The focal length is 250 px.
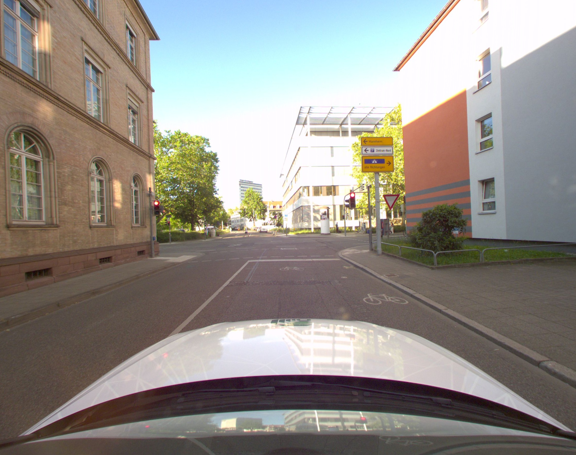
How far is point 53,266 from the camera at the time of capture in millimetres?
7569

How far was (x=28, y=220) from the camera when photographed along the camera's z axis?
23.5ft

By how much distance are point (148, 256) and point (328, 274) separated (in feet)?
35.8

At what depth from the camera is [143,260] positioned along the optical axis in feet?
42.0

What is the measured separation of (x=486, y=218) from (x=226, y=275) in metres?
11.5

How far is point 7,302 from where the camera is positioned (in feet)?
18.7

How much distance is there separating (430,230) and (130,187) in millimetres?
13769

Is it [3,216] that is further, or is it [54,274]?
[54,274]

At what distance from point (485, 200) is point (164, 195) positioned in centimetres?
3225

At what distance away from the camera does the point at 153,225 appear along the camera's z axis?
48.1 feet

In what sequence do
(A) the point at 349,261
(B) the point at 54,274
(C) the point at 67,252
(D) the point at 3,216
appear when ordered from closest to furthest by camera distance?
(D) the point at 3,216 → (B) the point at 54,274 → (C) the point at 67,252 → (A) the point at 349,261

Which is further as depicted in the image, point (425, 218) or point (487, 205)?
point (487, 205)

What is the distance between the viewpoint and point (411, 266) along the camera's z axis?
8171 millimetres

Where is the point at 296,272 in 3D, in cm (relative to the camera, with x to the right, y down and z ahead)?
(31, 149, 814)

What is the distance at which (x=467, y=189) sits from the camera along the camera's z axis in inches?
472

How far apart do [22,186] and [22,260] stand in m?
2.12

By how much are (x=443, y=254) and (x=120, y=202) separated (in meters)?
13.7

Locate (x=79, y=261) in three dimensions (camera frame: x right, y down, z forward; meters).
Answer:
(-7.32, 1.19, 8.65)

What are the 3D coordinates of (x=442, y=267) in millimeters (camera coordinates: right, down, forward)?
(4752, 1221, 7552)

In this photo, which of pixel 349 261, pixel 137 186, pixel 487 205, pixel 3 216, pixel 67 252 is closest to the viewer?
pixel 3 216

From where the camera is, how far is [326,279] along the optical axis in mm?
7217

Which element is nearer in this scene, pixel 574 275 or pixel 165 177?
pixel 574 275

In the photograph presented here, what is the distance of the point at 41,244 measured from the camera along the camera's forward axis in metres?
7.28
